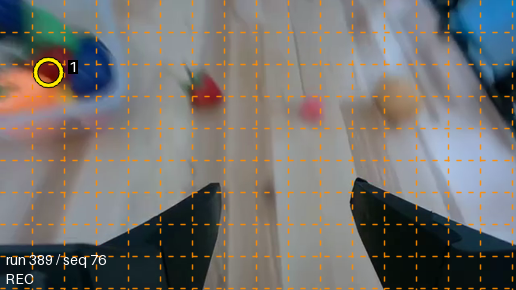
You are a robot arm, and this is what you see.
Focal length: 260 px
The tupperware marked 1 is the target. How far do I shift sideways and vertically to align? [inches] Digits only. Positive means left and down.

[7.5, -1.6]

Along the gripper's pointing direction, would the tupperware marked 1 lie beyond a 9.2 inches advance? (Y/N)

N

